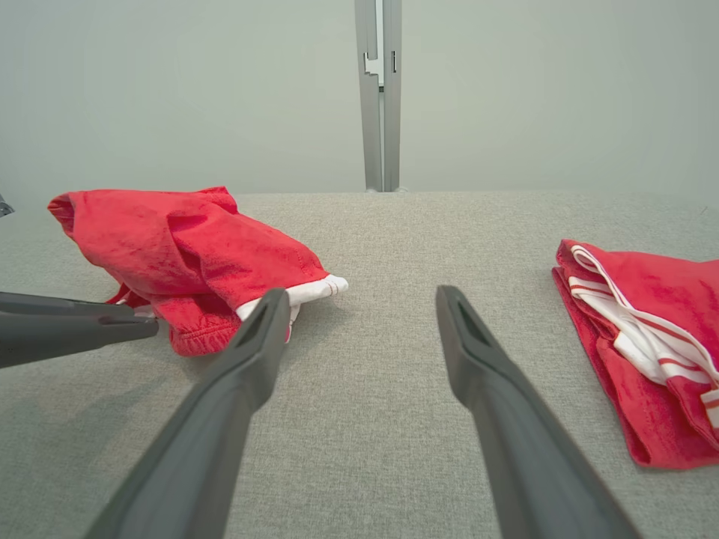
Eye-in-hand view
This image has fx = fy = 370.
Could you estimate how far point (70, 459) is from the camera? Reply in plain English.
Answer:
Looks like 0.23 metres.
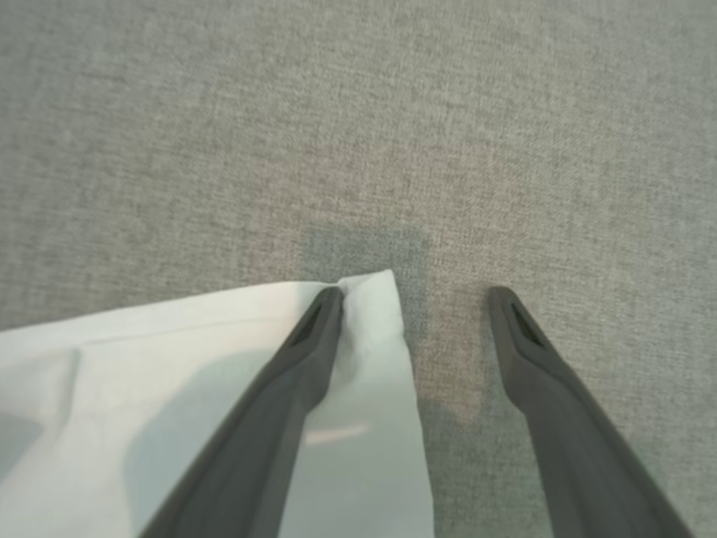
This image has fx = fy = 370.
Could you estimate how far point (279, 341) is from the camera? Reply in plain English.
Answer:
Looks like 0.10 metres.
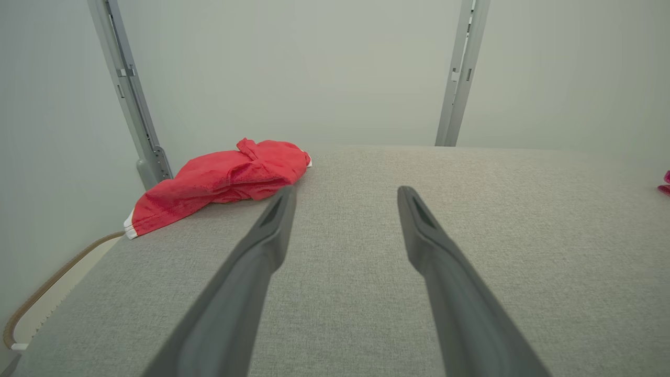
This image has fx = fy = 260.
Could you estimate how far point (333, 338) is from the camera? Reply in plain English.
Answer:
Looks like 0.21 metres.
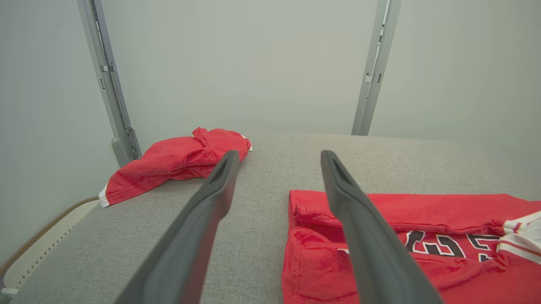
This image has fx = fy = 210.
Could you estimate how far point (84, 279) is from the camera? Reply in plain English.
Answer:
Looks like 0.22 metres.
